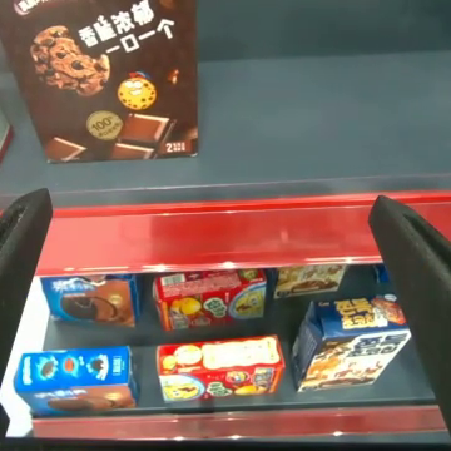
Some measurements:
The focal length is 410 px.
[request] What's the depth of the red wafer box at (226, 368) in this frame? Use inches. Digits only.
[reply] 17.7
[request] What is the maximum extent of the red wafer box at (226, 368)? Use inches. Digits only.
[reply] 5.5
